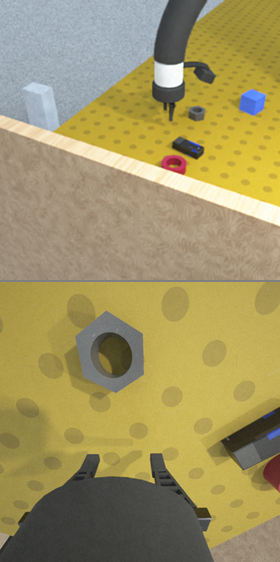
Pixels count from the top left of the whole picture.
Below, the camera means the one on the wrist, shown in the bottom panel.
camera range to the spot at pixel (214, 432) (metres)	0.13
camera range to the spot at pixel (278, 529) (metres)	0.33
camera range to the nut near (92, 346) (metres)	0.08
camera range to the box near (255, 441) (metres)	0.11
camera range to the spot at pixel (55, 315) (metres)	0.09
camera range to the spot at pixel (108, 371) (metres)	0.10
